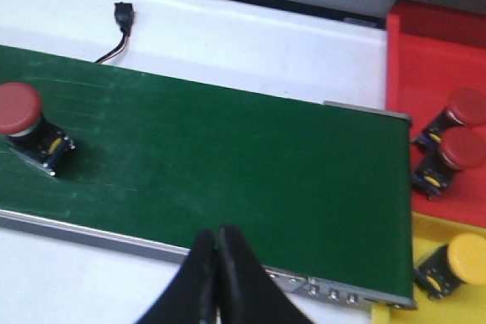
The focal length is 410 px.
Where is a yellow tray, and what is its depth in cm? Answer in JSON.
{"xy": [461, 311], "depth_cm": 35.5}
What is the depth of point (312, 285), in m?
0.30
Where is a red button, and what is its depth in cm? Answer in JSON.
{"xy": [11, 107], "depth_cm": 27.7}
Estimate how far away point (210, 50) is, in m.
0.47
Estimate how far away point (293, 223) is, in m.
0.32
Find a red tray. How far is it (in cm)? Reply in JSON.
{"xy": [437, 44], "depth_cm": 48.6}
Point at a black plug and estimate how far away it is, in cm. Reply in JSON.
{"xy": [124, 14], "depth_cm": 47.3}
